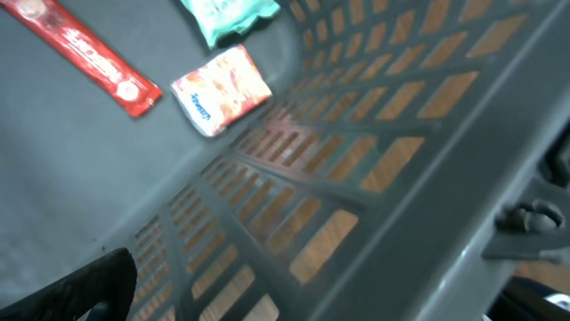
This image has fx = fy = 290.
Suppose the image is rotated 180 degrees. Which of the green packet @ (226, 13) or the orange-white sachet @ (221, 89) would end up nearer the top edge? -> the orange-white sachet
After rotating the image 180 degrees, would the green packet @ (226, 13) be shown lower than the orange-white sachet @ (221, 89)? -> yes
